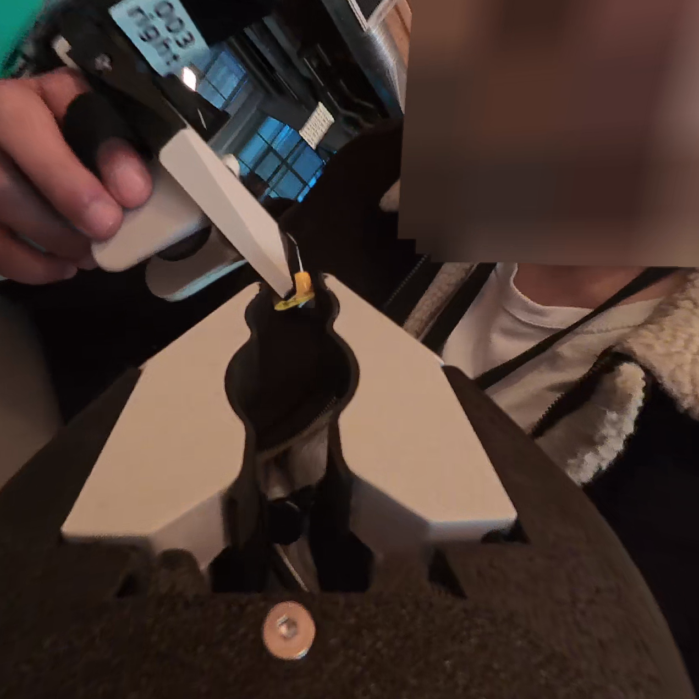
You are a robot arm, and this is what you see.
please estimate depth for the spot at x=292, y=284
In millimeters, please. 146 mm
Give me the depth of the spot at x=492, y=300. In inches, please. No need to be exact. 13 in
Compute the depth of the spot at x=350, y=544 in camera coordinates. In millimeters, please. 309 mm
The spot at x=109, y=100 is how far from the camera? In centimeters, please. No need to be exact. 14 cm
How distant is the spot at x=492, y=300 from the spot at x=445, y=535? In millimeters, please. 285 mm
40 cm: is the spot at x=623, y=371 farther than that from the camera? No
